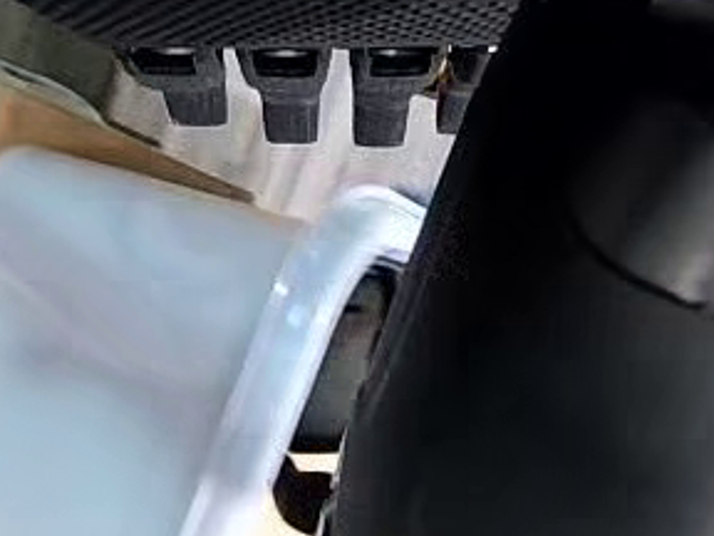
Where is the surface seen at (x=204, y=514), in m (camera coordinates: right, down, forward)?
(-0.075, 0.119, 0.375)

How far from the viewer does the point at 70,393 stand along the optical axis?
0.47 meters

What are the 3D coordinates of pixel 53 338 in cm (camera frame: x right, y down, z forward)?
(-19.5, 4.5, 48.3)

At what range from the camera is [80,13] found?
7.9cm

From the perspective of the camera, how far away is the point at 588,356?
0.221ft

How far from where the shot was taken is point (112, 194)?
1.528 ft

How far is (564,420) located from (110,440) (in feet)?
1.35

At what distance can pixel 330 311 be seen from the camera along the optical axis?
357 millimetres

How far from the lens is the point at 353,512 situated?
0.299 ft

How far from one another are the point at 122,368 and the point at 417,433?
1.287ft

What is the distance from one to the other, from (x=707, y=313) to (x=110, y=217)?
44.3 cm

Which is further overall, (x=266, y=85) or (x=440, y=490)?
(x=266, y=85)

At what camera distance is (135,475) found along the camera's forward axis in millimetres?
421

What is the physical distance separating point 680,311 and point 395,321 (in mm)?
29

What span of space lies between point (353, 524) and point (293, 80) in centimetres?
7.3

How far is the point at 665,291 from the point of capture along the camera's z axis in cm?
6.2

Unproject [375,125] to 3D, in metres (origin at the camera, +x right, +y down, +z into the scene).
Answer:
(0.004, -0.030, 0.157)

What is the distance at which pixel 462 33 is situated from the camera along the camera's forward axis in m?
0.08

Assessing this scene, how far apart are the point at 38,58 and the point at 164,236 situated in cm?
39.7

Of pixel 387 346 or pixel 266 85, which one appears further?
pixel 266 85
